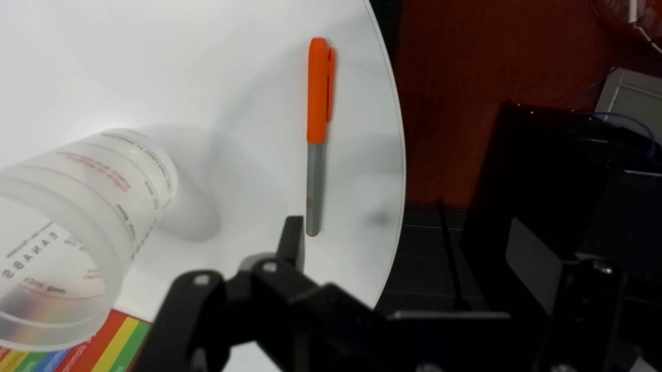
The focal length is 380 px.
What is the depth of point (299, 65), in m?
0.24
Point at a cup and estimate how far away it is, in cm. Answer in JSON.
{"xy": [108, 180], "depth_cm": 19.5}
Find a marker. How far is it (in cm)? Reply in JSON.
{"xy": [317, 118], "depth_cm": 24.3}
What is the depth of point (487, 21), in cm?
93.4
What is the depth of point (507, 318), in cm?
9.8
